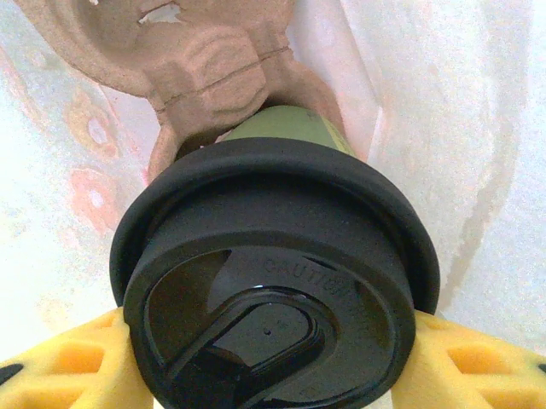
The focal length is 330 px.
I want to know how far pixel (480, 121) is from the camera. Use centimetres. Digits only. 20
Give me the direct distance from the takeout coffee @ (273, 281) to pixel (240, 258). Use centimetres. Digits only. 1
